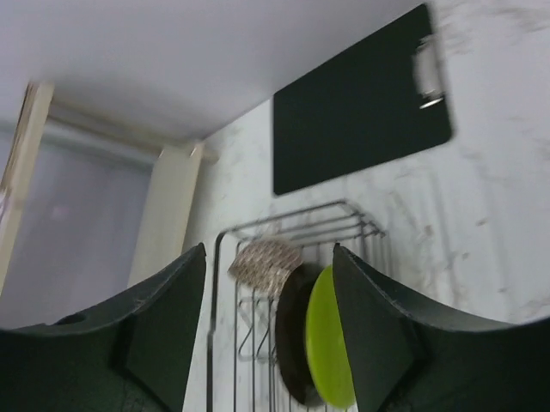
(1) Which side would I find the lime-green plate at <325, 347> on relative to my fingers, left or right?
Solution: Right
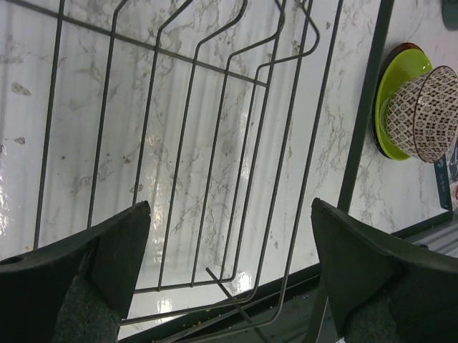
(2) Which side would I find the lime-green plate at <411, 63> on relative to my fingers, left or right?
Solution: Right
